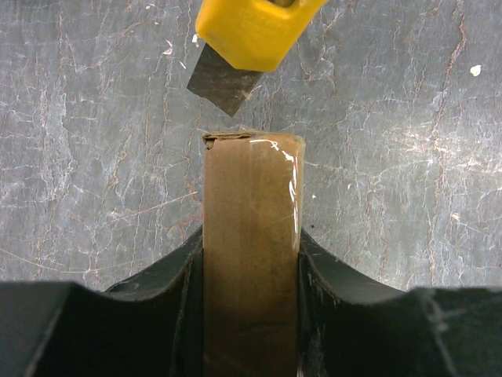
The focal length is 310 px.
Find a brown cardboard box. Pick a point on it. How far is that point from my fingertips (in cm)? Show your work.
Where the fingertips would meet: pixel (251, 229), depth: about 14.9 cm
Brown cardboard box: pixel (253, 169), depth: about 10.1 cm
Ahead = object depth - fingertip depth = 10.1 - 14.9 = -4.8 cm
Right of the fingertips: about 0.2 cm
Down from the fingertips: about -2.6 cm
Distance = sqrt(ahead^2 + right^2 + down^2) = sqrt((-4.8)^2 + 0.2^2 + (-2.6)^2) = 5.5 cm
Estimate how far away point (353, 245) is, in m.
0.22
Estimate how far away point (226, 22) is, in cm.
6.2
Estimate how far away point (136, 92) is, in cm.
25.6
